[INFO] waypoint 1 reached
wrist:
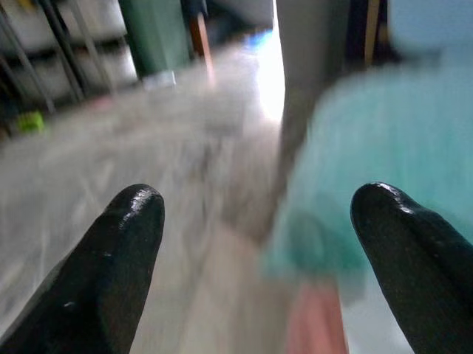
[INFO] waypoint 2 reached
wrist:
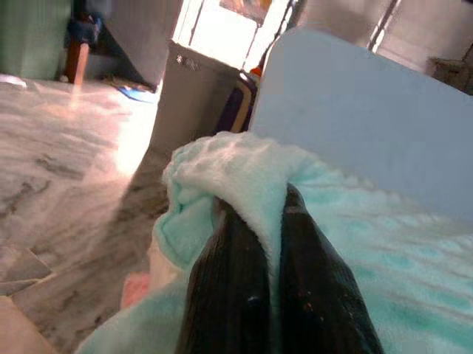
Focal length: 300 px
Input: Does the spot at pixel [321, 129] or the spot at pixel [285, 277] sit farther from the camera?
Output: The spot at pixel [321, 129] sits farther back.
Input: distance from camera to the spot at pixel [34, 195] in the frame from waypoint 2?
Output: About 0.918 metres from the camera.
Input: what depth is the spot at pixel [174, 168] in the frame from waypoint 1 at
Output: 1.058 metres from the camera.
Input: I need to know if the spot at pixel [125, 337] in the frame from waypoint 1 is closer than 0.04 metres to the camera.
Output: no
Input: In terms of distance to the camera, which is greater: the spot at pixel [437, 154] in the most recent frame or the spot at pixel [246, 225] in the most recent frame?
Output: Looks like the spot at pixel [437, 154] in the most recent frame.
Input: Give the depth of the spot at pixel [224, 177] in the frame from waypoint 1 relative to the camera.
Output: Around 0.971 metres.
